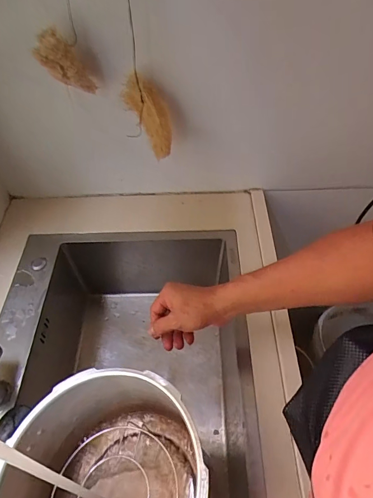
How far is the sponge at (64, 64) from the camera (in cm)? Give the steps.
Endpoints: (37, 35), (94, 93)
Real size ≈ 12.3 cm
Apparent size = sqrt((94 - 37)^2 + (93 - 35)^2) = 81 px
Focal length ≈ 350 px
Depth = focal length * real size / apparent size = 350 * 12.3 / 81 = 53.1 cm
